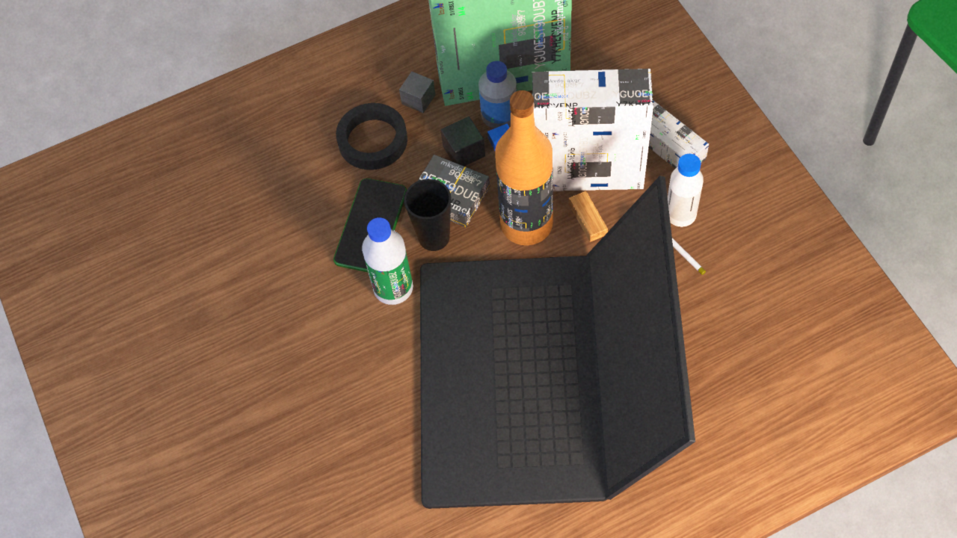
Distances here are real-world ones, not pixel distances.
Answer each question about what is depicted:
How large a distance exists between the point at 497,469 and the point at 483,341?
0.606 ft

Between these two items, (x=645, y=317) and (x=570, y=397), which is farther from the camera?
(x=570, y=397)

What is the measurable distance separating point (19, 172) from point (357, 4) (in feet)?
4.886

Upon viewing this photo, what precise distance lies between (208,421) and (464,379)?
351 mm

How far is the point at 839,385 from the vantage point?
1677 mm

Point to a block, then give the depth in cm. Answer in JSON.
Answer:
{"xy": [417, 92], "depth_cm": 189.5}

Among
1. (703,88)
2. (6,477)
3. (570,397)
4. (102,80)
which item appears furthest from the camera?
(102,80)

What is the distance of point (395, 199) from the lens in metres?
1.843

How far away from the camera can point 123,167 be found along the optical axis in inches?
75.03

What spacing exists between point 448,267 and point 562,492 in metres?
0.367

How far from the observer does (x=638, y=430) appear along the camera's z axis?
5.083 feet

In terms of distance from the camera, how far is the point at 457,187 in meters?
1.822

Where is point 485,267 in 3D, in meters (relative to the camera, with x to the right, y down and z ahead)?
(0.010, -0.002, 1.777)

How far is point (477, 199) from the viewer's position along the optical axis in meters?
1.819

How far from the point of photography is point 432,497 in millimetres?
1622

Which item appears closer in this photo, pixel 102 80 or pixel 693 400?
pixel 693 400

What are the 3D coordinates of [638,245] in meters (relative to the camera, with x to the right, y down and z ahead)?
(0.207, -0.031, 1.627)

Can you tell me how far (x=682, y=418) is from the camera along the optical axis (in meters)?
1.451
